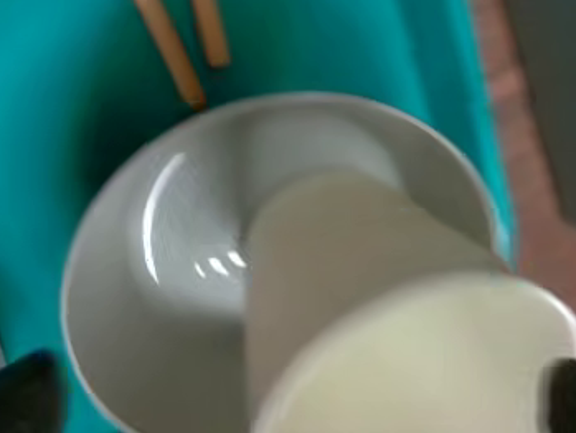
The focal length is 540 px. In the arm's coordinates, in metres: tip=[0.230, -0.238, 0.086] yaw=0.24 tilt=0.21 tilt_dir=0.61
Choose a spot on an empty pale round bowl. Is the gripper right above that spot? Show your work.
Empty pale round bowl: pixel (149, 245)
Going straight down, the gripper lands at: (295, 354)
Offset right in the image ~ -0.035 m
Offset up in the image ~ -0.016 m, ignoring height (the point only appears above the landing spot because of the viewpoint)
Image right, in the arm's axes = (cos(yaw), sin(yaw)) = (cos(0.24), sin(0.24)) = (0.971, 0.238)
Image up, in the arm's axes = (-sin(yaw), cos(yaw)) = (-0.238, 0.971)
Move = offset right * image right + offset up * image up = -0.035 * (0.971, 0.238) + (-0.016) * (-0.238, 0.971) = (-0.030, -0.024) m
Target = tip + move = (0.230, -0.238) + (-0.030, -0.024) = (0.200, -0.262) m
Distance to move = sqrt((-0.030)**2 + (-0.024)**2) = 0.038 m
Lined up (within 0.02 m)? 0.038 >= 0.02, so no
